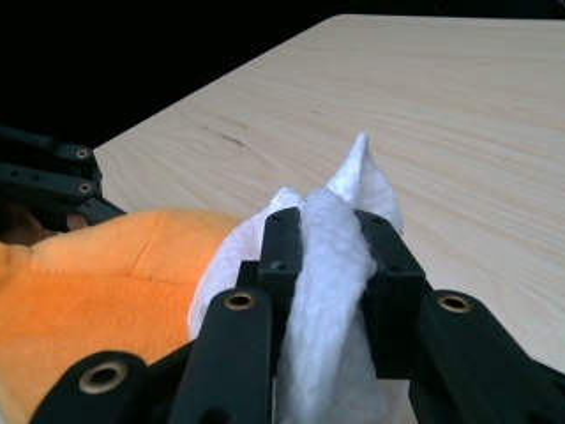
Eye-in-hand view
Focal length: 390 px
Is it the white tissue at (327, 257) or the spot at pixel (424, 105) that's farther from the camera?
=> The spot at pixel (424, 105) is further.
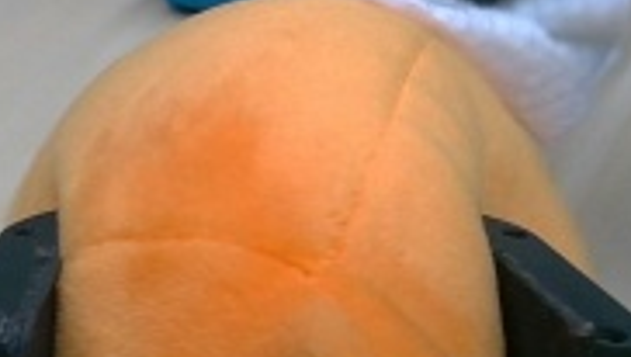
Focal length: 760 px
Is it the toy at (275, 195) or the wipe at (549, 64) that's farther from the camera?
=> The wipe is further.
